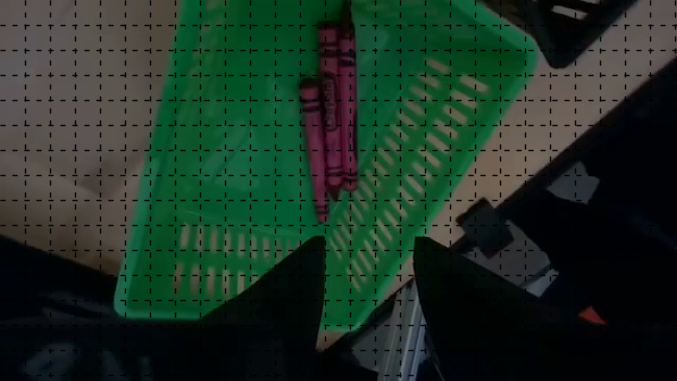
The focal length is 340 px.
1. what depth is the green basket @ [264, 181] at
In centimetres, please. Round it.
18 centimeters.
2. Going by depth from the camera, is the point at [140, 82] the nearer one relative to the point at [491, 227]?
Yes.
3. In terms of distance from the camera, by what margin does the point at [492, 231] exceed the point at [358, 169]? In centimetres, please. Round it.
6 centimeters.
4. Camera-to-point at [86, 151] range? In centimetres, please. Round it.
15 centimeters.
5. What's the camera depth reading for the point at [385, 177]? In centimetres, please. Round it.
18 centimeters.
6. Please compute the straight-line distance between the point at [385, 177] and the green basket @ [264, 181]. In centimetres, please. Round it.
6 centimeters.
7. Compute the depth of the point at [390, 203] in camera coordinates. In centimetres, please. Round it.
17 centimeters.
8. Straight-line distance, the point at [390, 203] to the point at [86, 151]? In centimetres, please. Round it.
14 centimeters.
